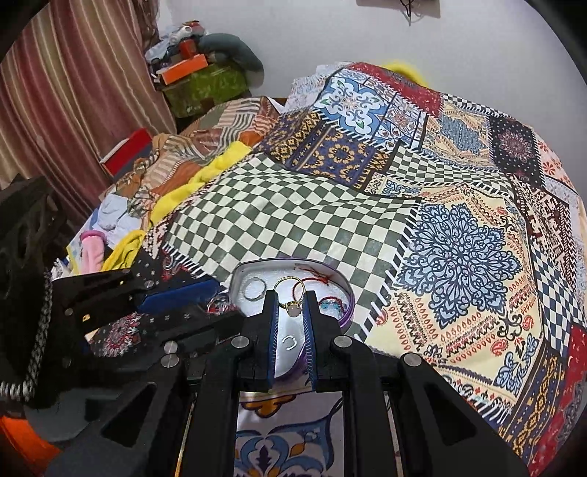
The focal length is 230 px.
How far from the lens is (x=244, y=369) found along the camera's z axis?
0.223 feet

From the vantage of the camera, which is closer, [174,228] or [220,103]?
[174,228]

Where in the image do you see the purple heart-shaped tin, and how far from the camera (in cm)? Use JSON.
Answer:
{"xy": [346, 288], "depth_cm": 15.5}

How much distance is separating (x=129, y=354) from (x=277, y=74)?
1.591 meters

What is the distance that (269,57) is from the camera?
3.580ft

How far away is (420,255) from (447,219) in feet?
0.187

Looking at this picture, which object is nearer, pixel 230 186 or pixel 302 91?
pixel 230 186

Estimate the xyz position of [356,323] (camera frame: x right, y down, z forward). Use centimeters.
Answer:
(5.6, 6.4, 16.7)

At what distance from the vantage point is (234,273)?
18.6 centimetres

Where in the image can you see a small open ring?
[289,341]

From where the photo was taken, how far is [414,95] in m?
0.392

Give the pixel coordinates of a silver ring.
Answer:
(254, 287)

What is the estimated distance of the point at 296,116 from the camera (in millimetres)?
383

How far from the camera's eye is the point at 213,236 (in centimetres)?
23.9

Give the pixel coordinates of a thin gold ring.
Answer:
(290, 290)

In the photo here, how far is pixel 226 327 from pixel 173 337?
3.1 cm

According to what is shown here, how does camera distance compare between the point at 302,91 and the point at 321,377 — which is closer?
the point at 321,377

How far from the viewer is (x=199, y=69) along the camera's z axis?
0.978 m

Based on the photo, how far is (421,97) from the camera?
39.8 cm

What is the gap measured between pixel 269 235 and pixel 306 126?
7.89 inches

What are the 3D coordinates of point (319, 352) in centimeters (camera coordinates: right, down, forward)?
(1.2, 4.0, 7.5)
